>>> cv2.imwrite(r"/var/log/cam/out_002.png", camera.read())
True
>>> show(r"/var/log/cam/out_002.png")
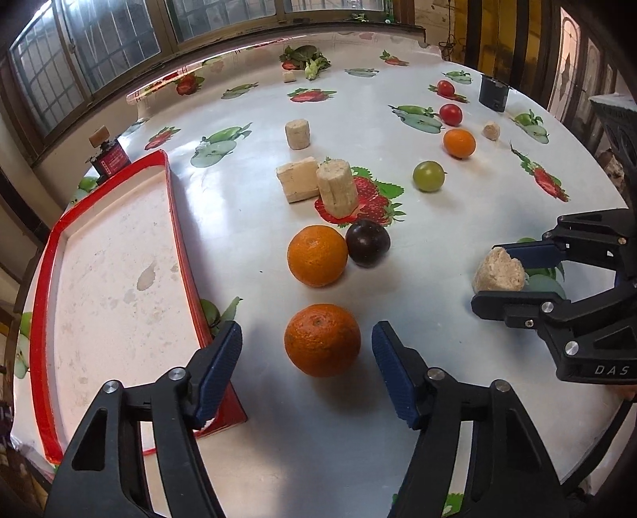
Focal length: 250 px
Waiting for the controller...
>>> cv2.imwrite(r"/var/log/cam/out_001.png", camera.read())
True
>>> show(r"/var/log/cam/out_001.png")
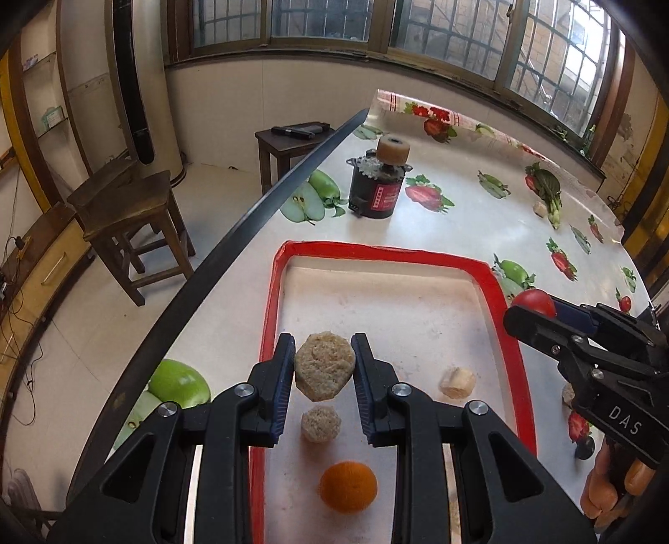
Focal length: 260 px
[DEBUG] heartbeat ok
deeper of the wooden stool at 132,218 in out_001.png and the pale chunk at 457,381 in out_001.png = The wooden stool
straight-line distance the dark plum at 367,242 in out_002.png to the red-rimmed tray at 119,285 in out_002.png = 20.2 cm
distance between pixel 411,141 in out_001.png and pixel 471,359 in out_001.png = 43.0 cm
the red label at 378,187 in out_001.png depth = 25.7 cm
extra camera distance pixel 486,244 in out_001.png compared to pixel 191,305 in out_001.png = 9.9 cm
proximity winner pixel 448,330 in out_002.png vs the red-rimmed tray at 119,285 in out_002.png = Pixel 448,330 in out_002.png
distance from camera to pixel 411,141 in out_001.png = 44.6 cm
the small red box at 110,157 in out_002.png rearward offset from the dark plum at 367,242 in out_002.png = 12.2 cm
